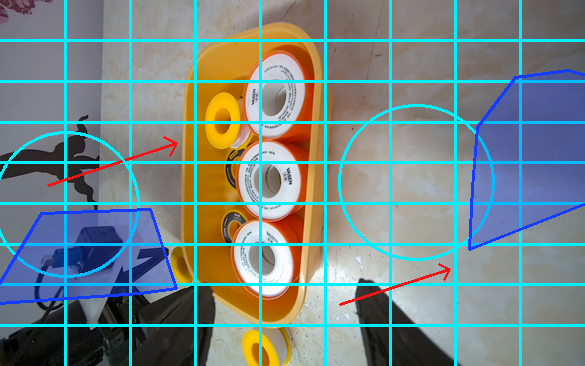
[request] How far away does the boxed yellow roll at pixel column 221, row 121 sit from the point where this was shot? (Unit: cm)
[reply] Maybe 24.3 cm.
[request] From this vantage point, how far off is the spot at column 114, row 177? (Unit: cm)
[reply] The camera is 49.2 cm from the spot at column 114, row 177.
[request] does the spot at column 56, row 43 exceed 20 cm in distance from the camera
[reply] Yes
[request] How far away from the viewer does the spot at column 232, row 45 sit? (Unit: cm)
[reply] Its depth is about 19.7 cm.
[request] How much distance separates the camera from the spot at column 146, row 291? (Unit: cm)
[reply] About 43.6 cm.
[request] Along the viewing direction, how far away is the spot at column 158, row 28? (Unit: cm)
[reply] It's 36.8 cm away.
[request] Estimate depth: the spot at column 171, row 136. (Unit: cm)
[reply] It's roughly 36.4 cm from the lens.
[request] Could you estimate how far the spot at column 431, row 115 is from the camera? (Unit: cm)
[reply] The spot at column 431, row 115 sits about 16.9 cm away.
